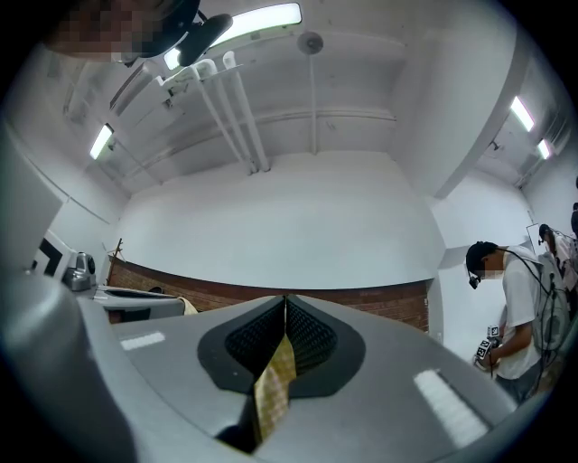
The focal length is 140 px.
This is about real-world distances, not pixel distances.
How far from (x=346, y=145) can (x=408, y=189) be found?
0.990 m

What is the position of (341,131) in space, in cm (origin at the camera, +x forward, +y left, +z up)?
(145.9, -68.4, 123.0)

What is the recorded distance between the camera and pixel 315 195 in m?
1.392

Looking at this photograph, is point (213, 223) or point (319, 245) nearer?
point (319, 245)

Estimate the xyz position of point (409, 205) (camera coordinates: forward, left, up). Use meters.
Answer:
(1.178, -1.313, 0.243)

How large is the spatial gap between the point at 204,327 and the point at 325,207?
1.345 meters

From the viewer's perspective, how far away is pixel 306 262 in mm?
1102

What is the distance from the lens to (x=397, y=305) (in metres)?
0.914

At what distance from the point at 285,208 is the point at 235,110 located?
4.449 feet

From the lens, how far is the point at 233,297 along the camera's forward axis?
1.173m

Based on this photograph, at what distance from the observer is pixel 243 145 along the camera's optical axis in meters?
1.359

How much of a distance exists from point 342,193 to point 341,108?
42.33 inches

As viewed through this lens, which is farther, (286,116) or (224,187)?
(224,187)

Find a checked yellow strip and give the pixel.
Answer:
[273, 389]

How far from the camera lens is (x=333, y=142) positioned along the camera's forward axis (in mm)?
1610

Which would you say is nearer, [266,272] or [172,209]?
[266,272]

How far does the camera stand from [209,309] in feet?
3.752

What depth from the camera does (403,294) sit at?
0.944m
